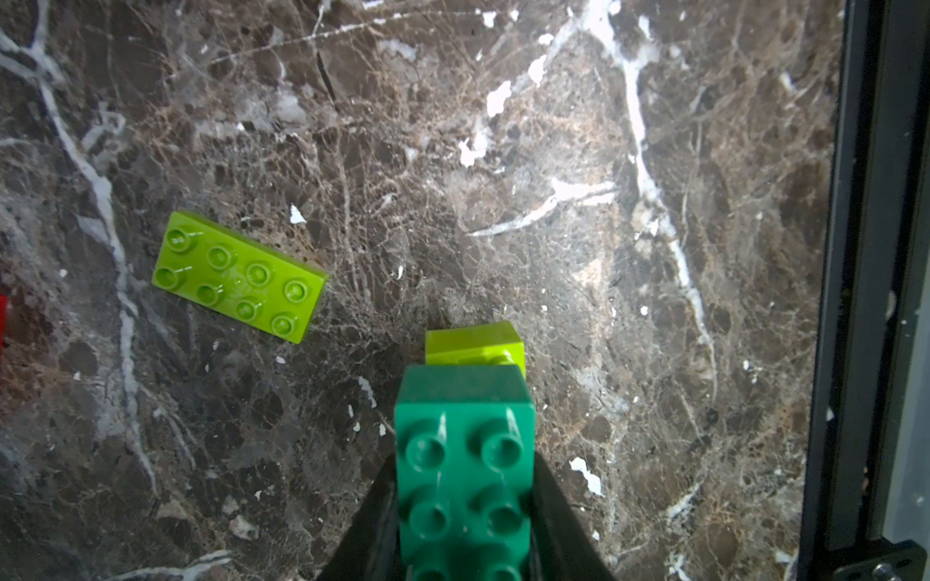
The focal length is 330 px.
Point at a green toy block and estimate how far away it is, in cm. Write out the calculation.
Location: (214, 267)
Opposite edges: (221, 313), (252, 240)
Span in the image = sqrt((252 - 221)**2 + (313 - 240)**2) = 79 px
Physical span ~ 3.3 cm
Depth = focal length * physical span / span in the image = 330 * 3.3 / 79 = 13.8 cm
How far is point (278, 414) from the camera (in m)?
0.165
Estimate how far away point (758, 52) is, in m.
0.146
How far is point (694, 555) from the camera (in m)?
0.211
